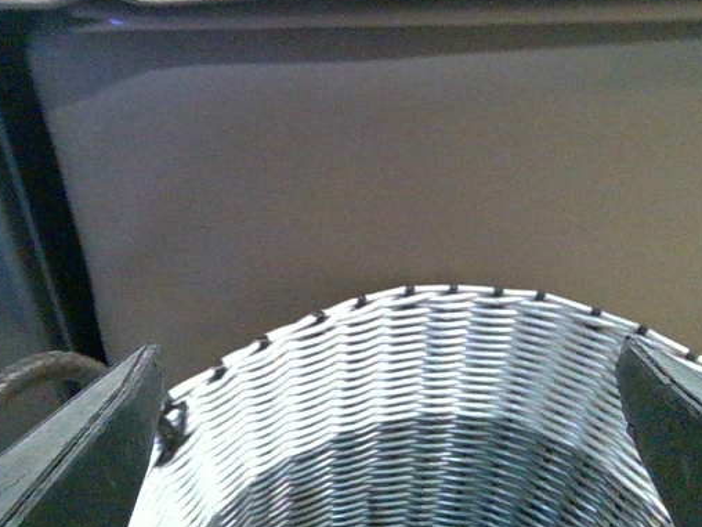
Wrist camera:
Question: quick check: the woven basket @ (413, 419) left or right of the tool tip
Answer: right

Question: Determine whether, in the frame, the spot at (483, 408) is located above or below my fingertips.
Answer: below

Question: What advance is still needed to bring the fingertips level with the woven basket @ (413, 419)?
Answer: 22.7 cm

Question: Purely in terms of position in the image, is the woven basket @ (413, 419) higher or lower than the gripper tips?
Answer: lower

